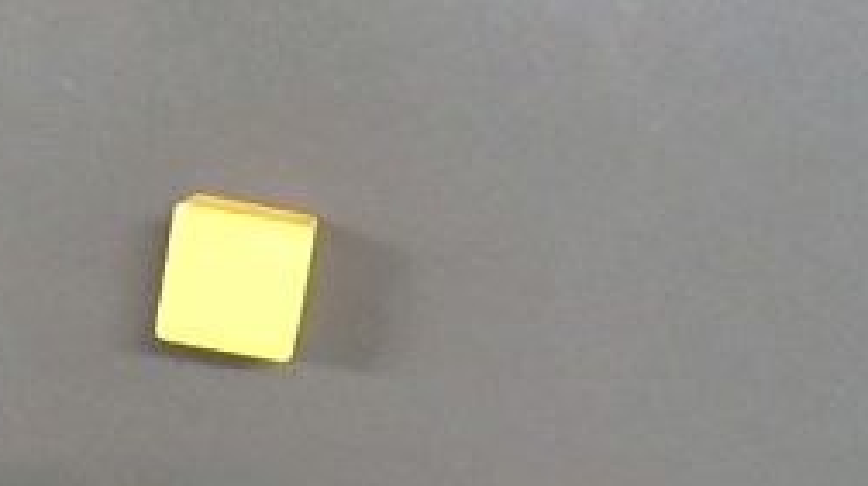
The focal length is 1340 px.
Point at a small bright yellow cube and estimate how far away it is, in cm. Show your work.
Pixel: (235, 260)
Opposite edges: (223, 353), (248, 203)
Size in the image = √((248 - 223)² + (353 - 203)²) = 152 px
Actual size ≈ 5.4 cm
Distance = focal length · actual size / size in the image = 1340 · 5.4 / 152 = 47.6 cm
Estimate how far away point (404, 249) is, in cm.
51.9
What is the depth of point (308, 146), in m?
0.511
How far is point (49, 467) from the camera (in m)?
0.544
